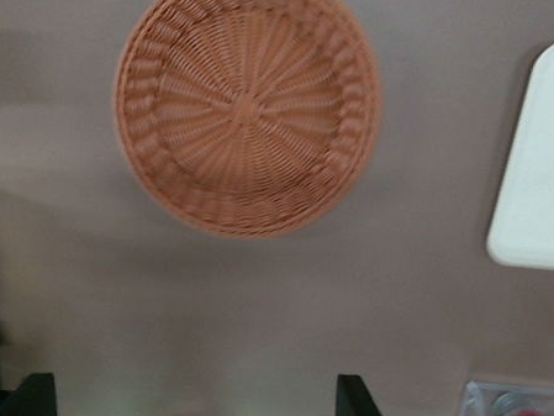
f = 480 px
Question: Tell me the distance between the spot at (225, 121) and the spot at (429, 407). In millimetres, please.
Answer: It comes to 505 millimetres.

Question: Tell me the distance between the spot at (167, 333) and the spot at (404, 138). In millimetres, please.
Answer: It comes to 415 millimetres.

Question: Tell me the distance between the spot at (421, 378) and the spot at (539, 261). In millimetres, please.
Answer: It comes to 224 millimetres.

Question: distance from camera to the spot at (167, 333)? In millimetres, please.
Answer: Roughly 673 millimetres from the viewpoint.

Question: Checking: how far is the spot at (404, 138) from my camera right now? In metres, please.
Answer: I'd estimate 0.594 metres.

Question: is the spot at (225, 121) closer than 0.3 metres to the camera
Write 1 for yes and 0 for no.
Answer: 0

